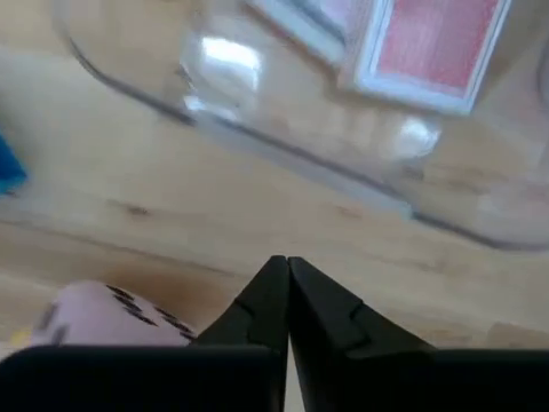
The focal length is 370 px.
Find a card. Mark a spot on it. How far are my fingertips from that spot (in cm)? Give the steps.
Where the fingertips would meet: at (290, 271), depth ≈ 10.9 cm
Card: at (424, 46), depth ≈ 19.7 cm
Forward = object depth − fingertip depth = 19.7 − 10.9 = 8.8 cm
Right of the fingertips ≈ 8.0 cm
Down from the fingertips ≈ -10.4 cm
Total distance = √(forward² + right² + down²) = √(8.8² + 8.0² + (-10.4)²) = 15.8 cm
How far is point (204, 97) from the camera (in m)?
0.20
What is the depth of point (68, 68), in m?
0.20
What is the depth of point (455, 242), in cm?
21.6
